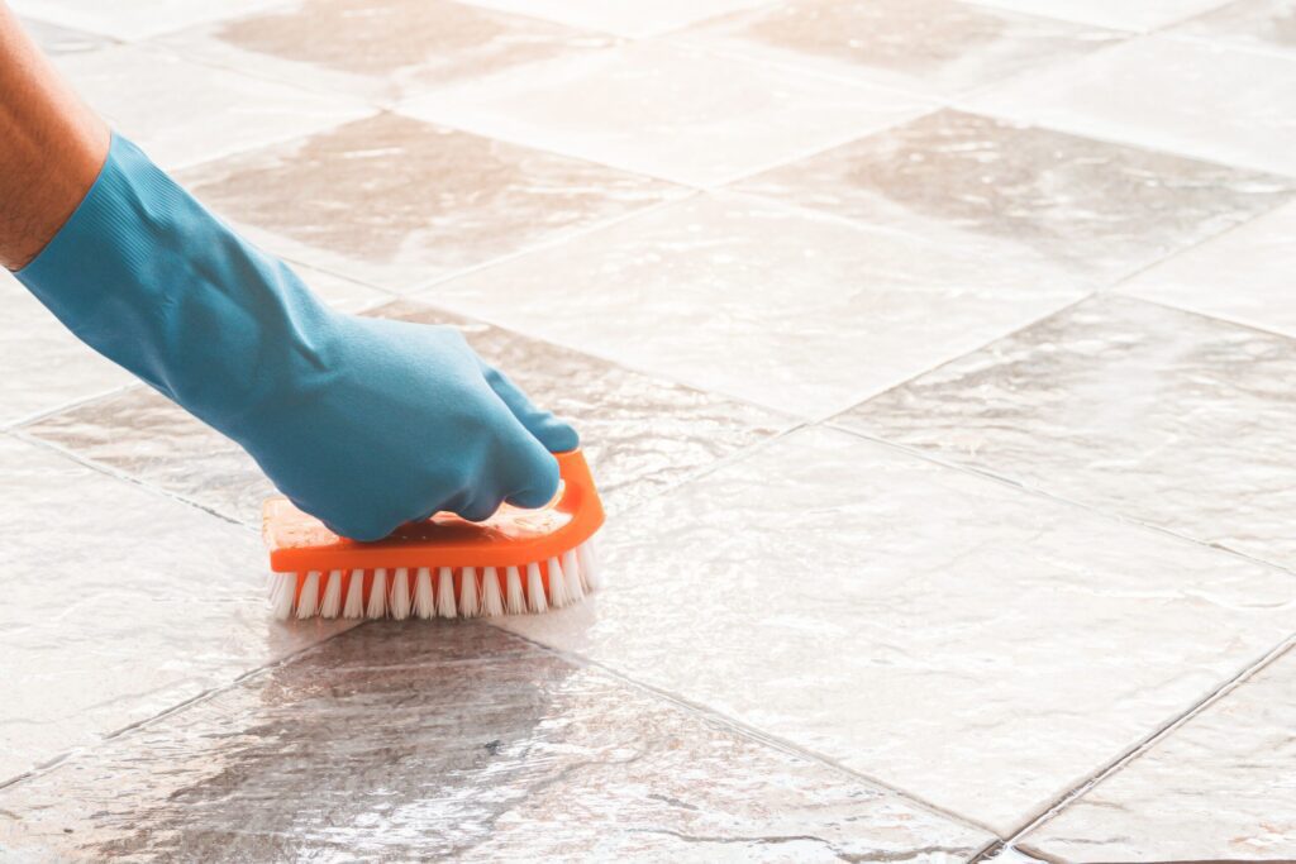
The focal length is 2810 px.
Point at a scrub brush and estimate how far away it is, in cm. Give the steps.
Location: (441, 561)
Opposite edges: (270, 580), (591, 545)
Size in pixels = sqrt((591 - 270)**2 + (580 - 545)**2) = 323 px
True size ~ 14.4 cm
Depth = focal length * true size / size in pixels = 2810 * 14.4 / 323 = 125.3 cm
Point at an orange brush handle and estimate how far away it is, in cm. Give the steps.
Location: (443, 533)
Opposite edges: (270, 553), (601, 518)
Size in pixels = sqrt((601 - 270)**2 + (553 - 518)**2) = 333 px
True size ~ 14.8 cm
Depth = focal length * true size / size in pixels = 2810 * 14.8 / 333 = 124.9 cm
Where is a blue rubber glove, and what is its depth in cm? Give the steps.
Location: (289, 366)
Opposite edges: (60, 233), (538, 505)
Size in pixels = sqrt((538 - 60)**2 + (505 - 233)**2) = 550 px
True size ~ 23.7 cm
Depth = focal length * true size / size in pixels = 2810 * 23.7 / 550 = 121.1 cm
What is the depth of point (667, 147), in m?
1.876
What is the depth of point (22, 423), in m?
1.438
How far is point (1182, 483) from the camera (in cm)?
136.4
